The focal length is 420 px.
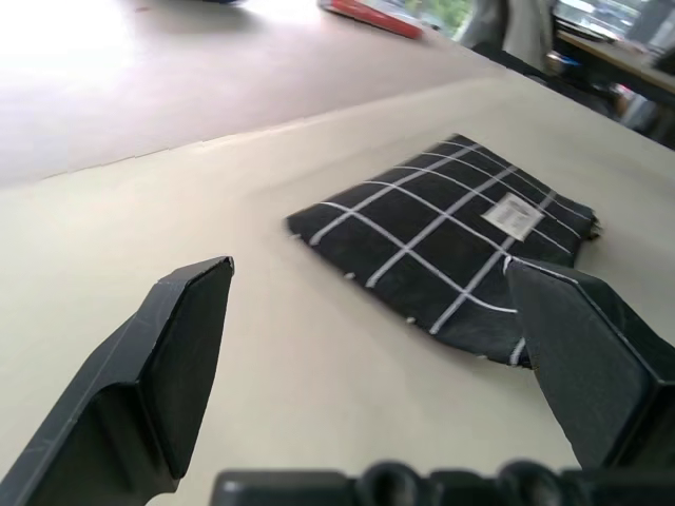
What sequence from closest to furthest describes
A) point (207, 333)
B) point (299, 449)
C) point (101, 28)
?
1. point (207, 333)
2. point (299, 449)
3. point (101, 28)

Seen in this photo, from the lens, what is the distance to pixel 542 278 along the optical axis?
0.089 metres

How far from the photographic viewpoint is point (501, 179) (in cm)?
29.9

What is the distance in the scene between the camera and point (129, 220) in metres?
0.198

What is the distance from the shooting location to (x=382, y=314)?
199 millimetres

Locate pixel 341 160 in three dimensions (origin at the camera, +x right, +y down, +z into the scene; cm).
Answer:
(0.4, -6.7, 29.3)

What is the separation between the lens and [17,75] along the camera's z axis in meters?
0.258

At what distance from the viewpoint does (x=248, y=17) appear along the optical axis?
0.476 m

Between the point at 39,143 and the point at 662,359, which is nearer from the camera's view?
the point at 662,359

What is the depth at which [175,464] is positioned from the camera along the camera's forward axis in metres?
0.071

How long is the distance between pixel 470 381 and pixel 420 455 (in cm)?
4.6

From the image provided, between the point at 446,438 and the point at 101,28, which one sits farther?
the point at 101,28

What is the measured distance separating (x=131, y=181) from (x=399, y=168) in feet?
0.537

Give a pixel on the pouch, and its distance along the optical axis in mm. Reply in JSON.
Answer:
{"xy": [455, 245], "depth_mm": 220}

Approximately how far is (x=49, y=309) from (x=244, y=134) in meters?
0.172

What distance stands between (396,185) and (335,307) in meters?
0.095

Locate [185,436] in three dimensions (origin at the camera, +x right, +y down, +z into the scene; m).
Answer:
(-0.027, 0.032, 0.073)

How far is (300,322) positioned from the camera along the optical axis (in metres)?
0.181
